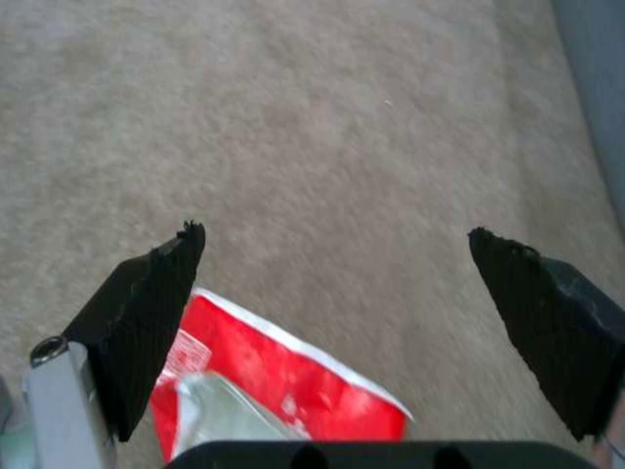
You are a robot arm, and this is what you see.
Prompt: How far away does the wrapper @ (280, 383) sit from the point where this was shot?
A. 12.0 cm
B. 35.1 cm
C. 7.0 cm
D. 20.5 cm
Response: D.

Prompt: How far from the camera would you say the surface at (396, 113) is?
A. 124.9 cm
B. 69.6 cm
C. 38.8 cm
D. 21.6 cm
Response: C.

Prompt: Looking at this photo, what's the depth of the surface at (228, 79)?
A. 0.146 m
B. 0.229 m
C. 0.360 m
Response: C.

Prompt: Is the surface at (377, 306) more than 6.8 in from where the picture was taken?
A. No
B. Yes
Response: B.

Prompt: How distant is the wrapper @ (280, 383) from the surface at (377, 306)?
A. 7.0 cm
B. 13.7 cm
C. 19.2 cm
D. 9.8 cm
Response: D.

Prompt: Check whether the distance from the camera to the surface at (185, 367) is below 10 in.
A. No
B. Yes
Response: B.

